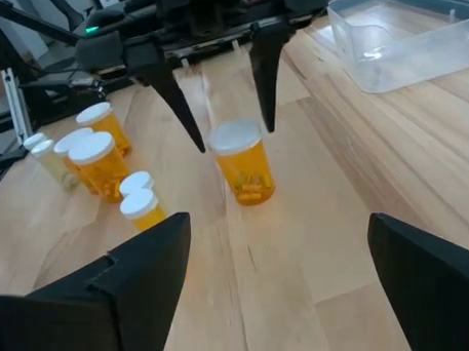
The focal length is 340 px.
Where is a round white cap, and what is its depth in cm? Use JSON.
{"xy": [95, 113], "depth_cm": 40.5}
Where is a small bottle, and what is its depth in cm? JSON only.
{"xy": [52, 164], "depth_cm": 39.9}
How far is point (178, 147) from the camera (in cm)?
42.1
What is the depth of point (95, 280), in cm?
6.2
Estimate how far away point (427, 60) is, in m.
0.360
